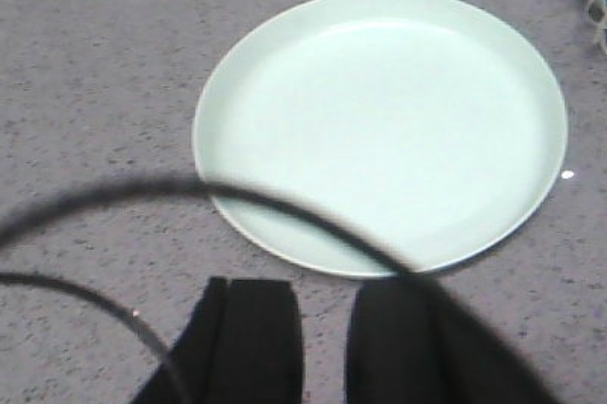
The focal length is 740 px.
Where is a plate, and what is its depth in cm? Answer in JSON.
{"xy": [380, 132], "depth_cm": 39.0}
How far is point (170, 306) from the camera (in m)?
0.344
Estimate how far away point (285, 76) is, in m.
0.421
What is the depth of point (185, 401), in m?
0.081
